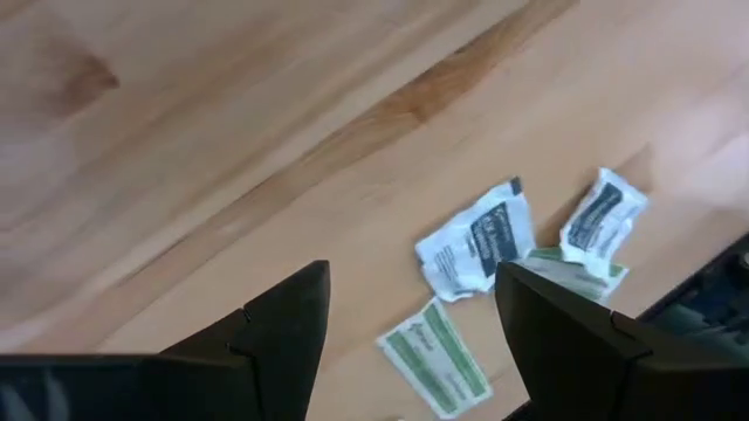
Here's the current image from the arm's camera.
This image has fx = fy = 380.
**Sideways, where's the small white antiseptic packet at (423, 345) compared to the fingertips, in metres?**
For the fingers to line up with the small white antiseptic packet at (423, 345), the hand should shift 0.012 metres to the right.

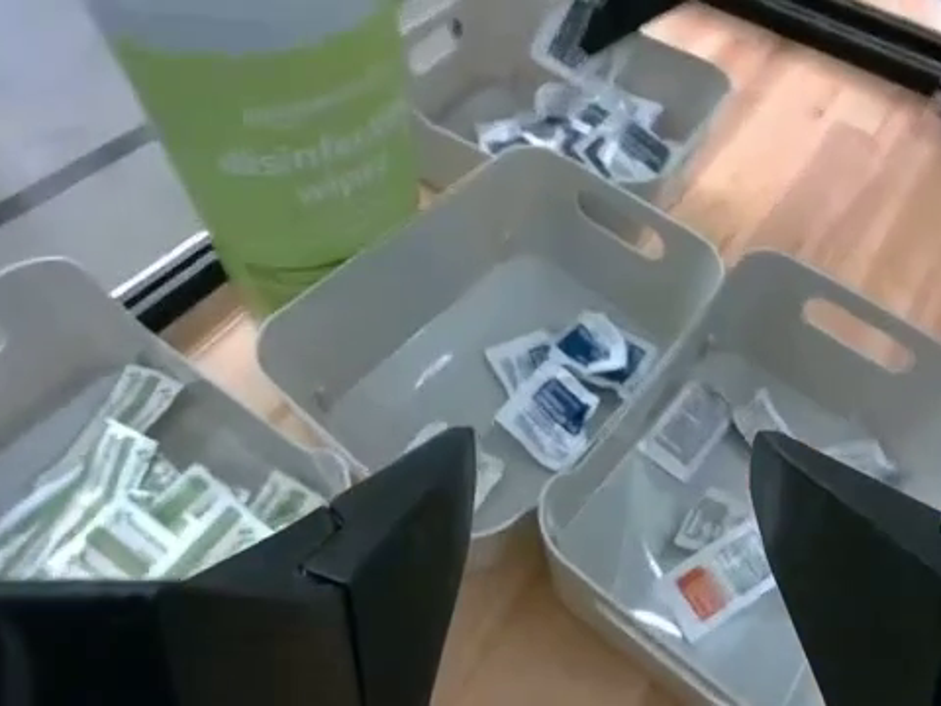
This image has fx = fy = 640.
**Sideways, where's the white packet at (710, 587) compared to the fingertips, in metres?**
For the fingers to line up with the white packet at (710, 587), the hand should shift 0.060 metres to the right.

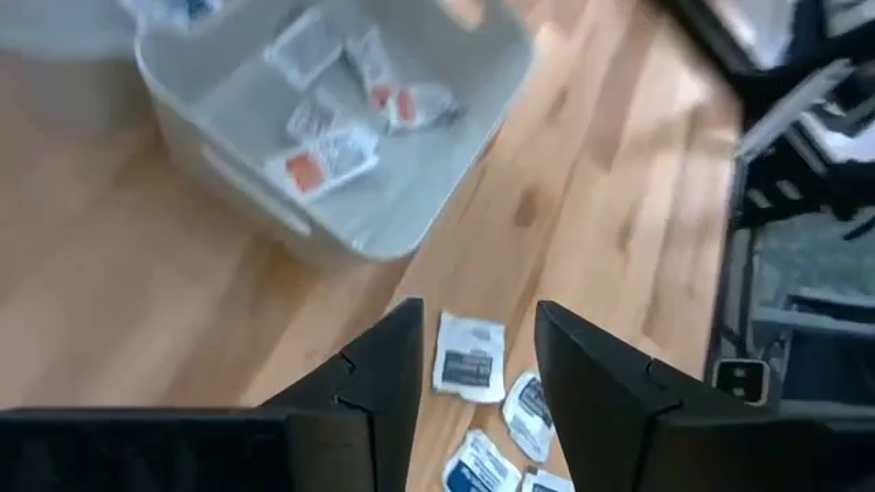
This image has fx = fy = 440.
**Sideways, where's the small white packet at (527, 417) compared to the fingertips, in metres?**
For the fingers to line up with the small white packet at (527, 417), the hand should shift 0.049 metres to the right.

